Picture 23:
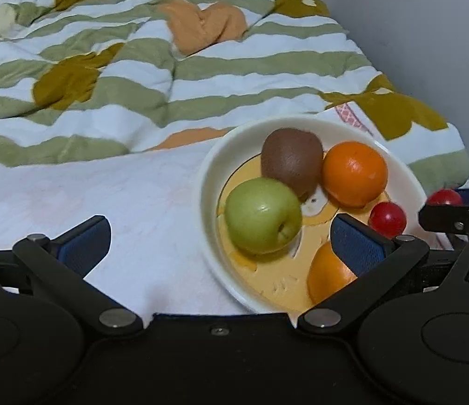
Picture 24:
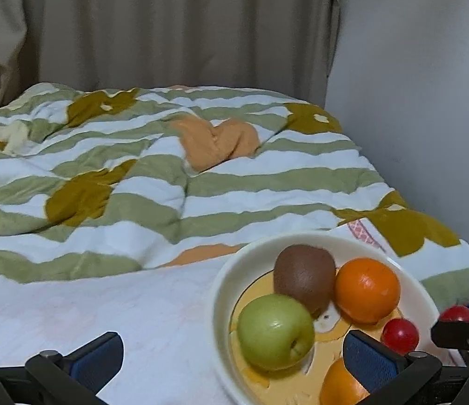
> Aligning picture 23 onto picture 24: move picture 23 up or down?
down
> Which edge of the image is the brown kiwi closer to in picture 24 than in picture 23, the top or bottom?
bottom
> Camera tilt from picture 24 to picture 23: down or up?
down
